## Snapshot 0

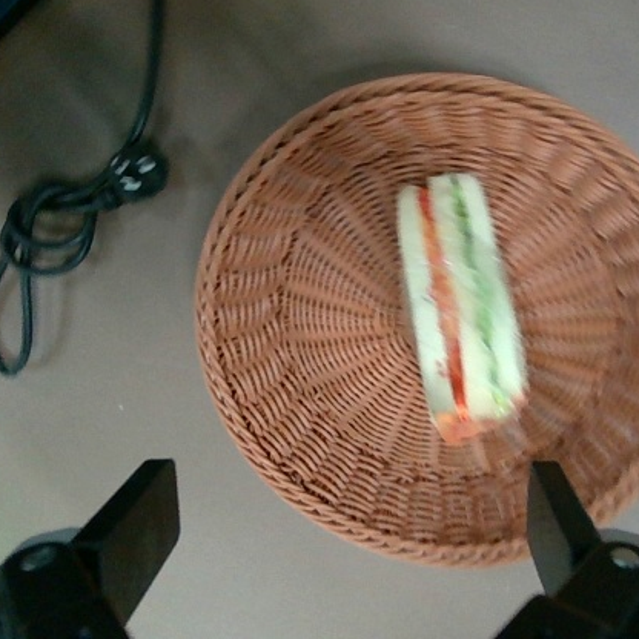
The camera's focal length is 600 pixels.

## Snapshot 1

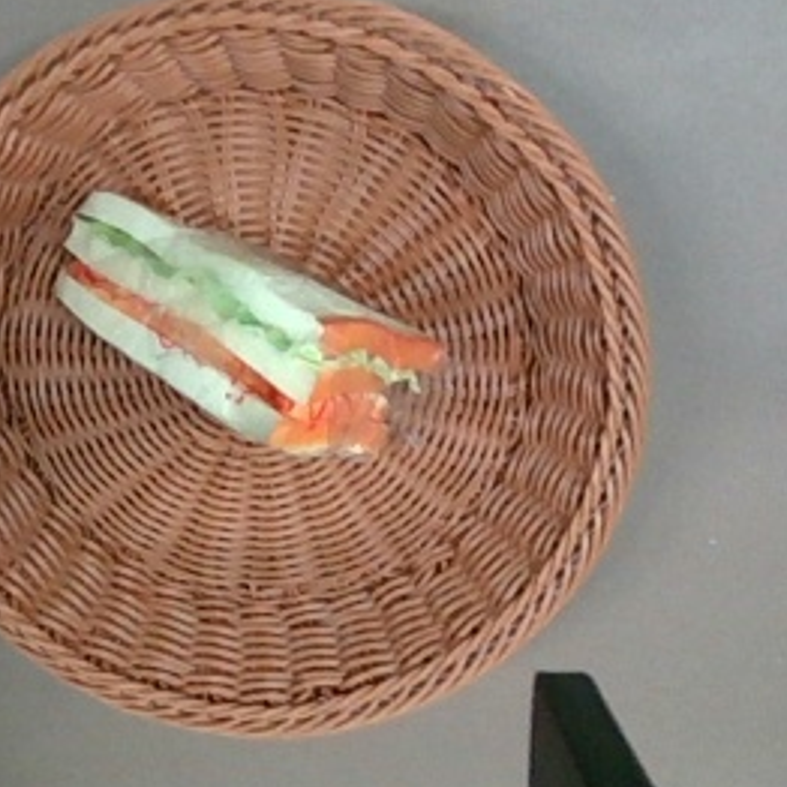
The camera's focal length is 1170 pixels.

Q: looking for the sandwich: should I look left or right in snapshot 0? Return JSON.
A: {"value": "right"}
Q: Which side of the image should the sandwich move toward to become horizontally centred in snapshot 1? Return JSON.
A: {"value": "right"}
